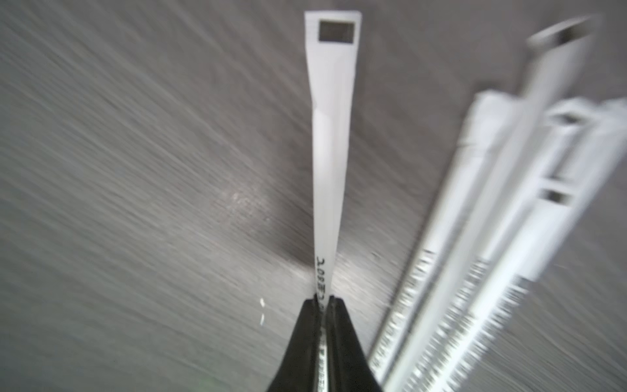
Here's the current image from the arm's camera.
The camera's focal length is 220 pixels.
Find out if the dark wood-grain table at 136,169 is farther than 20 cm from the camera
No
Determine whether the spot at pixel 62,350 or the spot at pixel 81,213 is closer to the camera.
The spot at pixel 81,213
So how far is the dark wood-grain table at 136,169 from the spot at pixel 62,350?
Around 11 cm
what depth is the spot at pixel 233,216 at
Around 10 cm
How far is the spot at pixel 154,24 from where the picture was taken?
Around 8 cm
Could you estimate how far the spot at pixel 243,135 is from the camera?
Around 9 cm
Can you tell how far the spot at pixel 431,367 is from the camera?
Around 14 cm
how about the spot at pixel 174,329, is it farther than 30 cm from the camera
No
